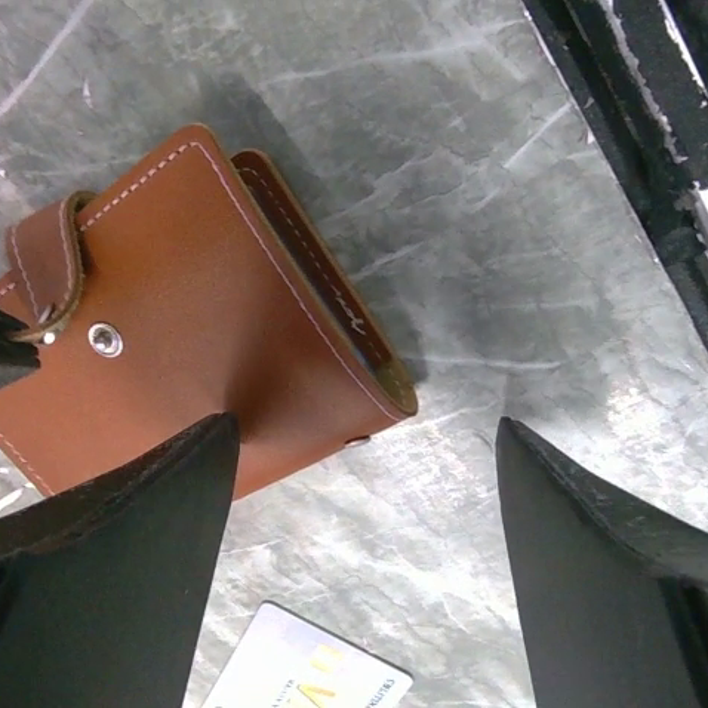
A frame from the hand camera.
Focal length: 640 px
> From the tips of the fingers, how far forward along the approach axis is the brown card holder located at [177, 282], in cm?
About 2.1 centimetres
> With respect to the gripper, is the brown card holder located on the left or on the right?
Left
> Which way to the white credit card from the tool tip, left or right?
Left
